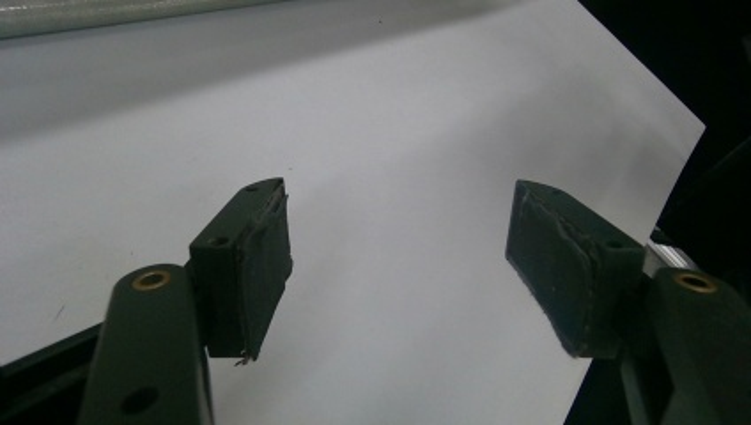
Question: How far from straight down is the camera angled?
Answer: around 39°

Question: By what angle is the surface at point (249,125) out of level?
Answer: around 0°

